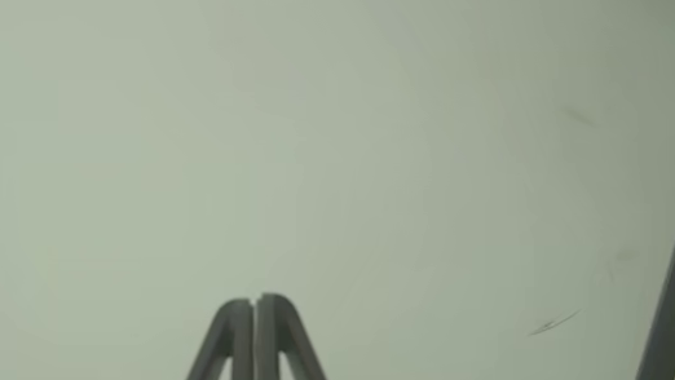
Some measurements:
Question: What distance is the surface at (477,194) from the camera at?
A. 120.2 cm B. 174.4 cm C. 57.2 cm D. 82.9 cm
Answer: D.

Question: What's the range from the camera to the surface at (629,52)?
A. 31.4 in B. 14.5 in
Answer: A.

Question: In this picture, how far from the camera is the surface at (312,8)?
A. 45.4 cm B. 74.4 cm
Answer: B.

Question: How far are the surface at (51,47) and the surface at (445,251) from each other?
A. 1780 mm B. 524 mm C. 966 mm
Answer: B.

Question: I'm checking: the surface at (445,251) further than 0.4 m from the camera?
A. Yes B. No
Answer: A.

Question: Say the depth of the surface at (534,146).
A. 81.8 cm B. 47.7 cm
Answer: A.

